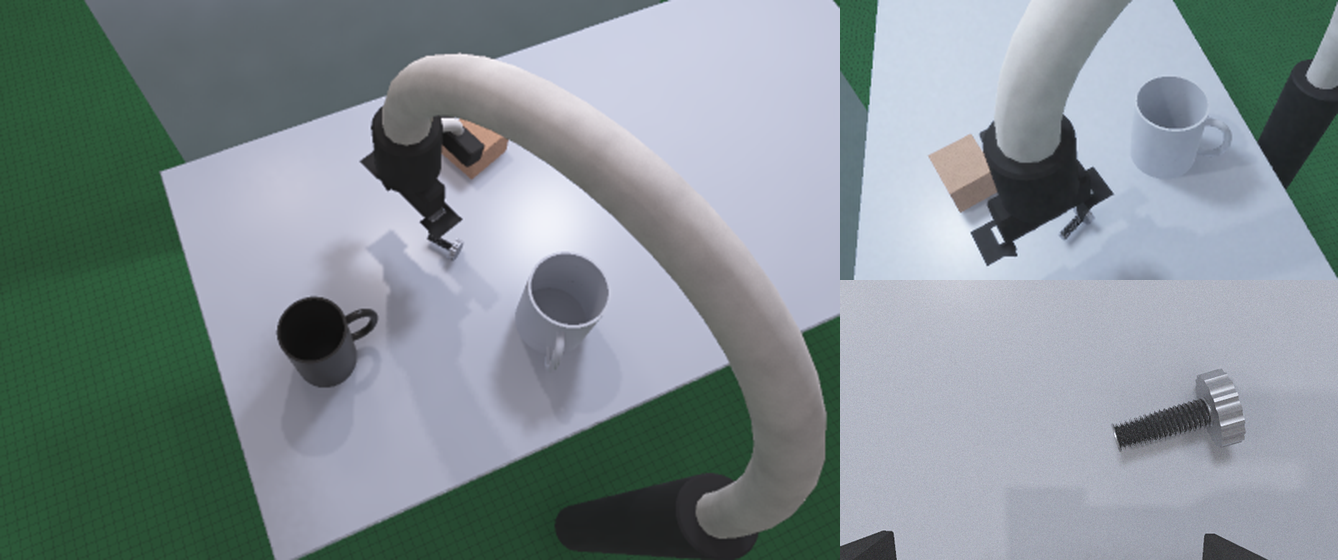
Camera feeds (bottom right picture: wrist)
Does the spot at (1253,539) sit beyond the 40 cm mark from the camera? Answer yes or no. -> no
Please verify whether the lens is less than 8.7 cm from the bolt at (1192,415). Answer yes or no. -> no
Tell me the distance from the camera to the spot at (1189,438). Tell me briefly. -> It's roughly 17.0 cm from the lens.
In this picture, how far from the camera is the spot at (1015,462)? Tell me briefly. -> Estimated at 17.3 cm.
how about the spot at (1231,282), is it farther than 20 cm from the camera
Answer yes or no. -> no
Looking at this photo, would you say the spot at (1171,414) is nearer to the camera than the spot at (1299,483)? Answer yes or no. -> yes
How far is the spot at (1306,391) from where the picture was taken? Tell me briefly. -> Roughly 16.5 cm.
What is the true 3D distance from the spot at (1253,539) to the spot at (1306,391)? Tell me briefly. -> Looks like 6.9 cm.
